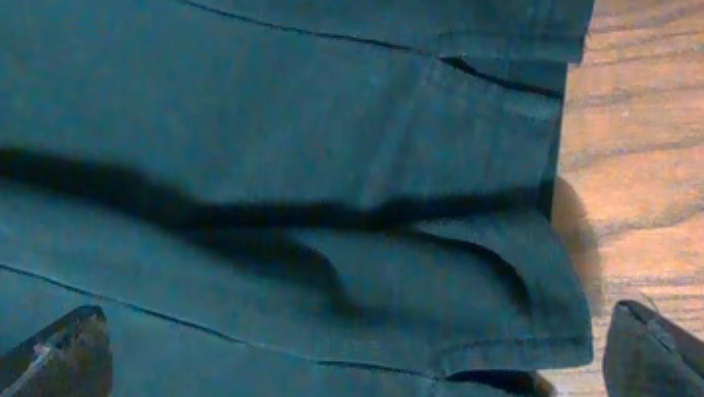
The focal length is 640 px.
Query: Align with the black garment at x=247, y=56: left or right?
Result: left
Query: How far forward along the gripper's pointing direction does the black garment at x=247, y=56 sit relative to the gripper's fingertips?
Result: 15.3 cm
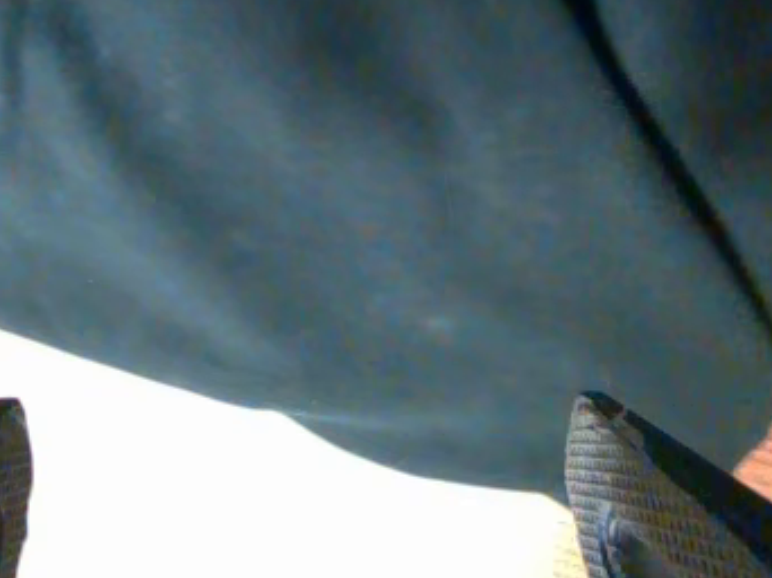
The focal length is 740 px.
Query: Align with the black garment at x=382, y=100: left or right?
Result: right
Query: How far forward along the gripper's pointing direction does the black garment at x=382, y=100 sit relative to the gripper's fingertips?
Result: 7.7 cm
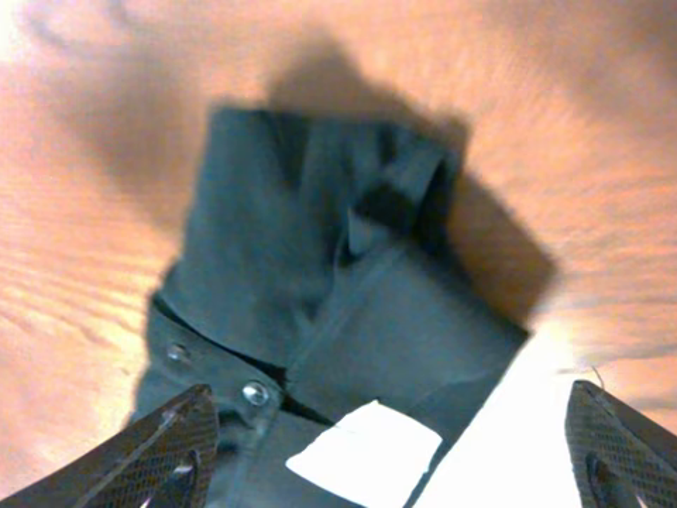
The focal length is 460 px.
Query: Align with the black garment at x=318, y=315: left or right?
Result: left
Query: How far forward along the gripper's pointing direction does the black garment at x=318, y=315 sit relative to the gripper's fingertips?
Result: 10.4 cm
